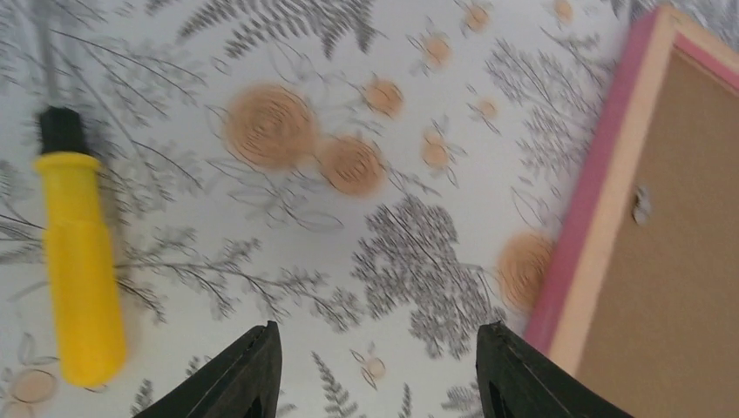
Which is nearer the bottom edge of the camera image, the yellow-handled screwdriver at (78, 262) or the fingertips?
The fingertips are nearer the bottom of the camera image than the yellow-handled screwdriver at (78, 262).
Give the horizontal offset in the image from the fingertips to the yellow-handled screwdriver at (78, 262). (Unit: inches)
For the yellow-handled screwdriver at (78, 262): 4.1 in to the left.
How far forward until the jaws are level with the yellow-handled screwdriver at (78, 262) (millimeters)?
Still 36 mm.
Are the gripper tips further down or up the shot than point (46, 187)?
The gripper tips are further down in the shot.
